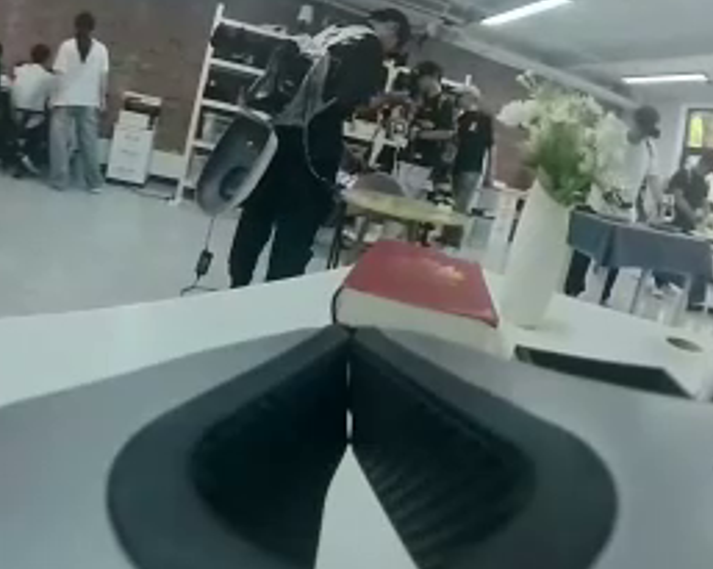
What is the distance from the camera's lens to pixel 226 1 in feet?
11.621

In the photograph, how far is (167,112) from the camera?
3.875 meters

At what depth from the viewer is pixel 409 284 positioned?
0.511 meters

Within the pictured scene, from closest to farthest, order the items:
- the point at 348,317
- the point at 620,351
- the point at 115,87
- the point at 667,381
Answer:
the point at 667,381 < the point at 348,317 < the point at 620,351 < the point at 115,87

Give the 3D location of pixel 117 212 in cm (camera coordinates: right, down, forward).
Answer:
(-187.7, -46.7, 302.6)

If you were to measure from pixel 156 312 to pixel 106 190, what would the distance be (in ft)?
12.307

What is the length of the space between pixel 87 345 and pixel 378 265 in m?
0.358

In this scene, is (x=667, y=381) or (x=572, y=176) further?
(x=572, y=176)

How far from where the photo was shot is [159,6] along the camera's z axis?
3.357m

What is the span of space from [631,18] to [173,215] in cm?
505.9

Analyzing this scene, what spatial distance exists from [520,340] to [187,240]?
9.346ft

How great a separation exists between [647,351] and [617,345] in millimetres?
47

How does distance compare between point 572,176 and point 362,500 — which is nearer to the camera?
point 362,500

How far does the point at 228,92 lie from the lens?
373.1 cm

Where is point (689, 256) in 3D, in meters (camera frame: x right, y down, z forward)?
(2.109, -0.026, 2.357)

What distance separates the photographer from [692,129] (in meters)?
4.250

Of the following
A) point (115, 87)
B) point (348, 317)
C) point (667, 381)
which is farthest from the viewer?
point (115, 87)

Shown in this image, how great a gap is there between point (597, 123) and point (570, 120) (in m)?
0.036

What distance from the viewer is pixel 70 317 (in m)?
0.343

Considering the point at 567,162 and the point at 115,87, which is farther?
the point at 115,87

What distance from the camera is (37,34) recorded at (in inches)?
121.27

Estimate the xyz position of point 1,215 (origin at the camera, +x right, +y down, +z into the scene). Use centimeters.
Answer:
(-225.3, -26.7, 219.7)

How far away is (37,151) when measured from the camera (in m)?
3.125
